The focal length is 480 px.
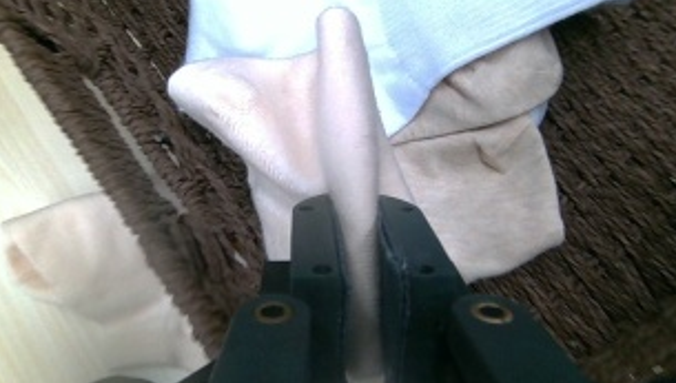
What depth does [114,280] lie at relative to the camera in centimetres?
25.7

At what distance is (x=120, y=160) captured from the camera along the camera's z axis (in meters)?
0.155

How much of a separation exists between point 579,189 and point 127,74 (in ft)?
0.702

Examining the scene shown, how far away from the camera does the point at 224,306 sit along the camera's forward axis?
147 mm

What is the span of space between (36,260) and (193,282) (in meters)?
0.140

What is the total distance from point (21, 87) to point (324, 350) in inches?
11.29

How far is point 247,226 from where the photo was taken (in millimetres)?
208

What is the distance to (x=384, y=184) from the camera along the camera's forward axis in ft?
0.443

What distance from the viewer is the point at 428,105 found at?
0.220 meters

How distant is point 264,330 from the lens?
0.214ft

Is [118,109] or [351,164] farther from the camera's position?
[118,109]

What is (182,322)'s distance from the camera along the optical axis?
0.249 meters

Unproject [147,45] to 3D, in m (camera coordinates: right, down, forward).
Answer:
(-0.107, -0.082, 0.265)

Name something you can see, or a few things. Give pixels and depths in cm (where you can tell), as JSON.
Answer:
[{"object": "white sock", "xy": [459, 7], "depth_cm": 21.6}, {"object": "peach sock", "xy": [340, 107]}]

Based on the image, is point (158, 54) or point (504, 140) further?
point (158, 54)

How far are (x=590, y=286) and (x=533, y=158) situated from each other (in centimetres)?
6.7

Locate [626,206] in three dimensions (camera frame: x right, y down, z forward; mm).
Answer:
(132, 7, 228)

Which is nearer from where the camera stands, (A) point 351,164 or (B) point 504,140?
(A) point 351,164
